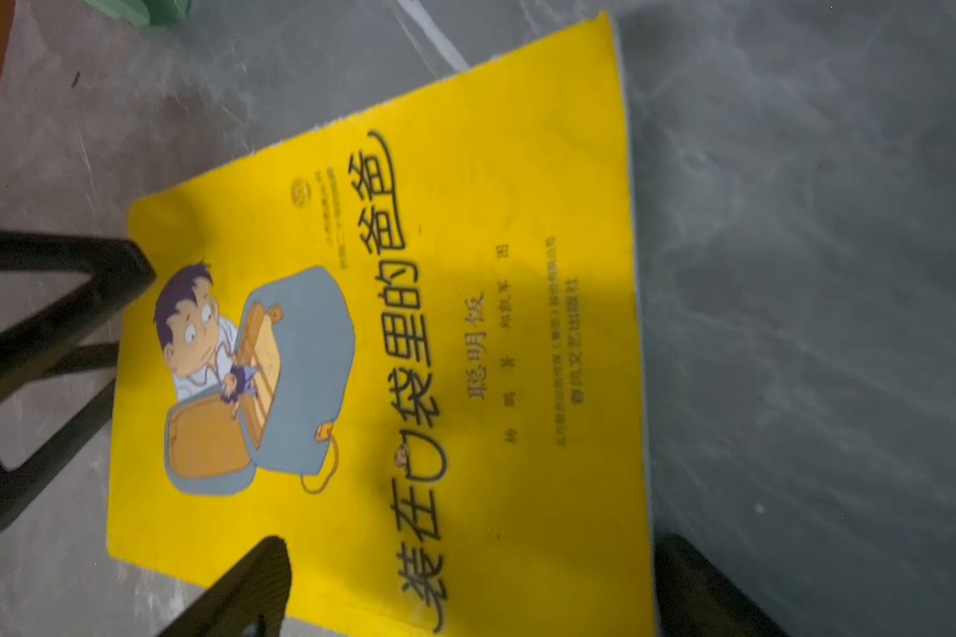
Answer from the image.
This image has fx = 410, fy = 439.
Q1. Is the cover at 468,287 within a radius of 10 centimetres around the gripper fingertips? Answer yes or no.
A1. Yes

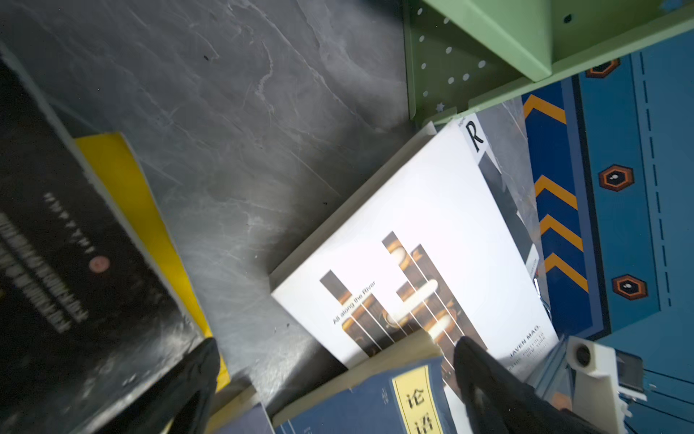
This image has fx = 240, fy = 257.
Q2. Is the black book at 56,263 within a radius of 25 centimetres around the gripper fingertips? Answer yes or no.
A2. Yes

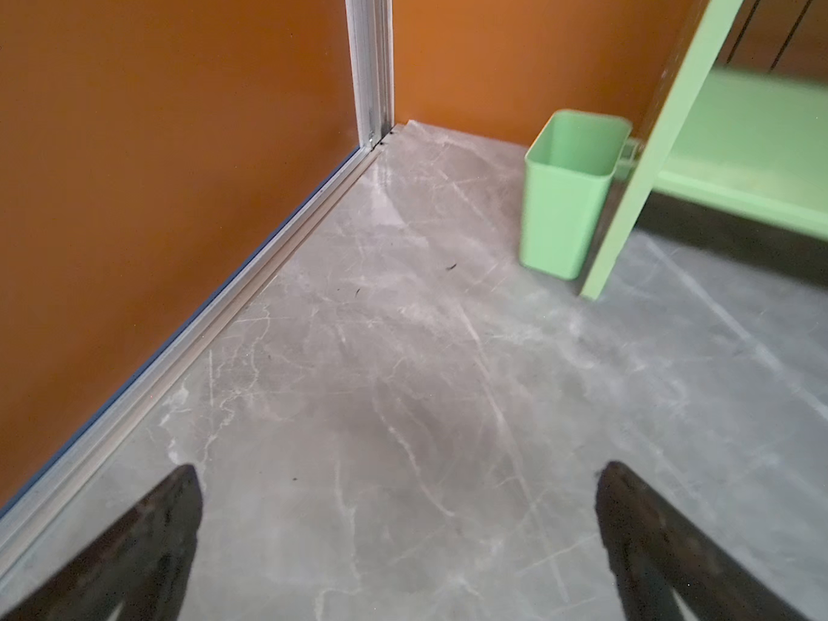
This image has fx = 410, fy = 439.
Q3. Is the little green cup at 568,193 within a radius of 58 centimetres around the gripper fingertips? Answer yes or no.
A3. Yes

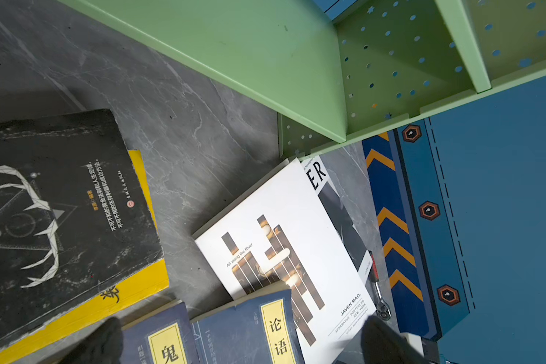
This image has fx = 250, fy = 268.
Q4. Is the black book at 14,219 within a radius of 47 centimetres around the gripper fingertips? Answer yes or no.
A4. Yes

